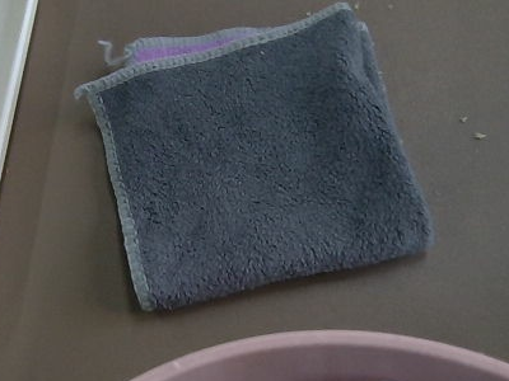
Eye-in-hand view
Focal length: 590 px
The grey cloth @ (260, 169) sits twenty-five centimetres from the camera.
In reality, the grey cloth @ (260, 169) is twelve centimetres wide.
